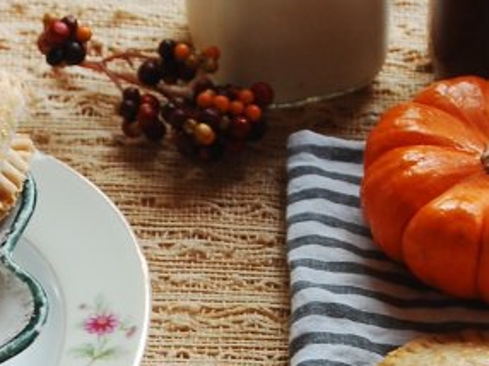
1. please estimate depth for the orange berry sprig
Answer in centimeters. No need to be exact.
approx. 89 centimeters
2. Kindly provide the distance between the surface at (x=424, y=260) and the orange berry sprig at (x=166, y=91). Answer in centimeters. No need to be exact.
approx. 13 centimeters
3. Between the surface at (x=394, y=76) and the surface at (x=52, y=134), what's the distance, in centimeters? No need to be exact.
approx. 13 centimeters
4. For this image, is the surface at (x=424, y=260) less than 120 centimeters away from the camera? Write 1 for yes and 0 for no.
1
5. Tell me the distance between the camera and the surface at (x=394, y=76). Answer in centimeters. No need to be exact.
approx. 92 centimeters
